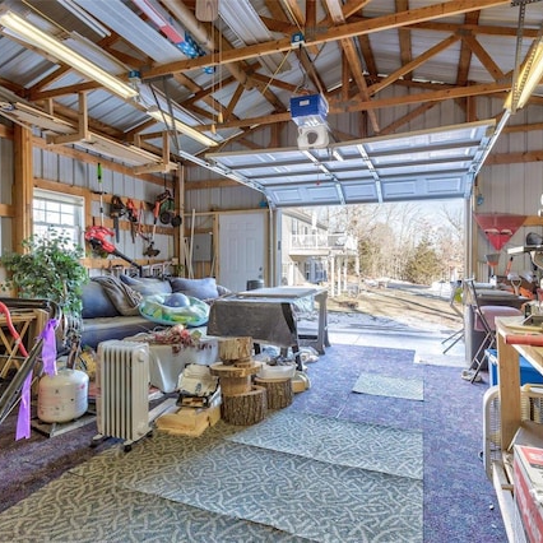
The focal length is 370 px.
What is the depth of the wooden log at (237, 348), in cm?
307.2
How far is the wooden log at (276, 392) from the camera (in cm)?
326.2
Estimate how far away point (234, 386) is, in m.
2.99
